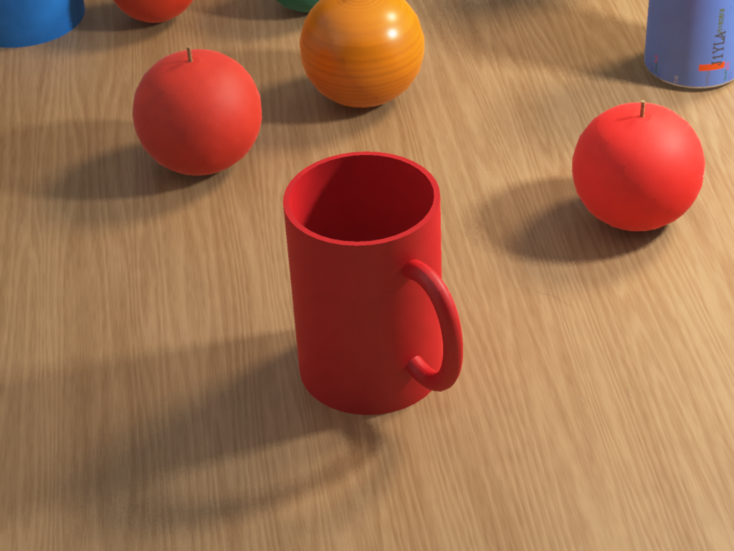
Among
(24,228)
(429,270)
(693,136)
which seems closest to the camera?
(429,270)

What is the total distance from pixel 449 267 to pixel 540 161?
11.9cm

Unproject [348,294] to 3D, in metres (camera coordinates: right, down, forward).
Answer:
(-0.009, 0.009, 0.763)

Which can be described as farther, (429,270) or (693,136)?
(693,136)

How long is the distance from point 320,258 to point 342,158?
0.069 m

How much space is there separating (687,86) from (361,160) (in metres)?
0.319

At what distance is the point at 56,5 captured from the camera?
111.1cm

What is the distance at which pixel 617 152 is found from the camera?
0.880 metres

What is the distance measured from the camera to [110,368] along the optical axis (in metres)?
0.851

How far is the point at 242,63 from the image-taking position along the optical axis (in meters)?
1.087

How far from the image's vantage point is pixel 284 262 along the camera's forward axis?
3.000ft

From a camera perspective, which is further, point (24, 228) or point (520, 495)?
point (24, 228)

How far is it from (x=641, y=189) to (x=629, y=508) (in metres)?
0.203

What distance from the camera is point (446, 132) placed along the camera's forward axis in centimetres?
101.1

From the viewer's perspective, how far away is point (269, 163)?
0.992 m

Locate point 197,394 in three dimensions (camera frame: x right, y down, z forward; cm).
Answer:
(-9.0, 6.3, 83.2)

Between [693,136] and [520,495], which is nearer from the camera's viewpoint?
[520,495]

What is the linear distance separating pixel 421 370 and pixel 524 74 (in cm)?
33.3

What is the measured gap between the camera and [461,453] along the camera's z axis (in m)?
0.790

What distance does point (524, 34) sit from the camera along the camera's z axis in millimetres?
1099

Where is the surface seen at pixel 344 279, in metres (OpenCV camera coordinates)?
(-0.011, 0.002, 0.758)

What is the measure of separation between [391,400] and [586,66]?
0.355 meters

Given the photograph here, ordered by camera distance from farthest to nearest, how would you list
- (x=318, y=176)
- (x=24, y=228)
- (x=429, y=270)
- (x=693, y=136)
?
(x=24, y=228)
(x=693, y=136)
(x=318, y=176)
(x=429, y=270)
